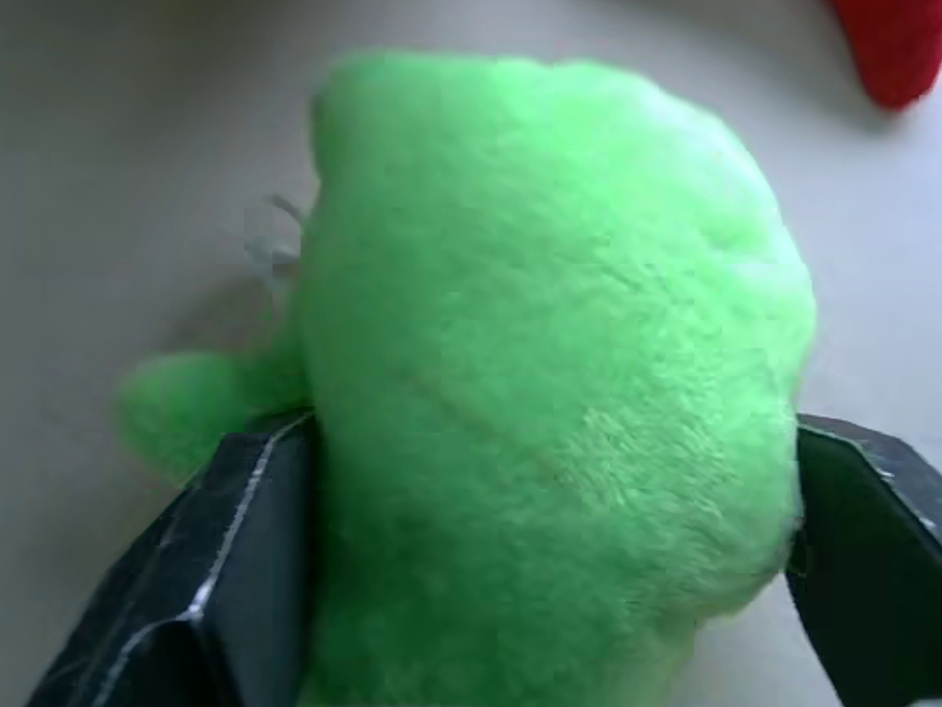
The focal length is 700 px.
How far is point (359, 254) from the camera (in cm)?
8.3
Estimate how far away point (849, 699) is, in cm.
7.9
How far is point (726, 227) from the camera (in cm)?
8.9
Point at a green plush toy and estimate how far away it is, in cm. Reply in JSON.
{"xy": [543, 366], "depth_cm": 7.5}
